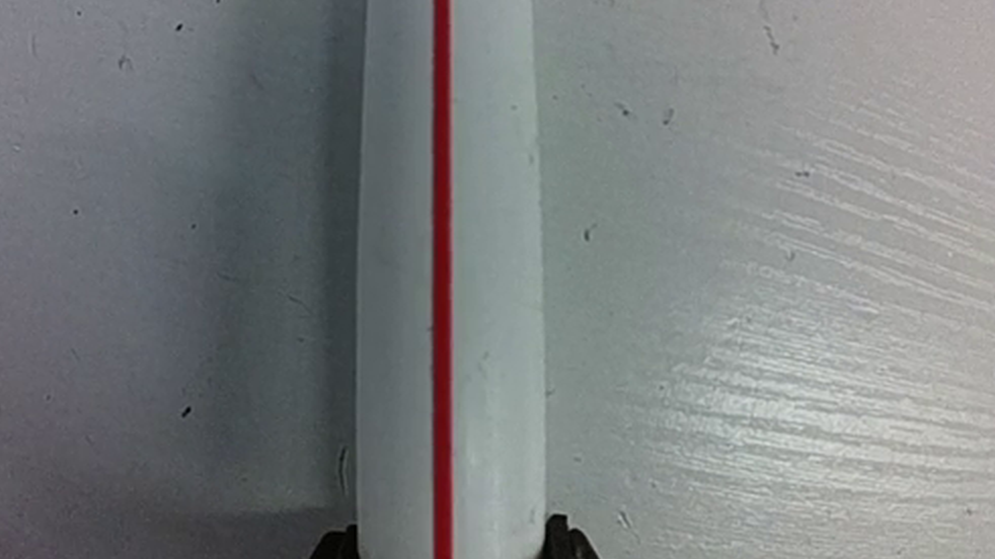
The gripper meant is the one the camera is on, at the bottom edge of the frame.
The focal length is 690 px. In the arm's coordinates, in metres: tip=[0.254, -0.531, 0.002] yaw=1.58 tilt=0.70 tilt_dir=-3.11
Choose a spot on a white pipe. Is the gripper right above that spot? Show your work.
White pipe: at (493, 466)
Spot straight below the gripper: (463, 551)
Error right in the image: about 0.004 m
Error up in the image: about 0.014 m
Image right, in the arm's axes = (cos(yaw), sin(yaw)) = (cos(1.58), sin(1.58)) = (-0.009, 1.000)
Image up, in the arm's axes = (-sin(yaw), cos(yaw)) = (-1.000, -0.009)
Move = error right * image right + error up * image up = 0.004 * (-0.009, 1.000) + 0.014 * (-1.000, -0.009) = (-0.014, 0.004) m
Target = tip + move = (0.254, -0.531) + (-0.014, 0.004) = (0.240, -0.527) m
Length of the move = sqrt((-0.014)^2 + 0.004^2) = 0.015 m
Lined up (within 0.02 m)? 0.015 < 0.02, so yes
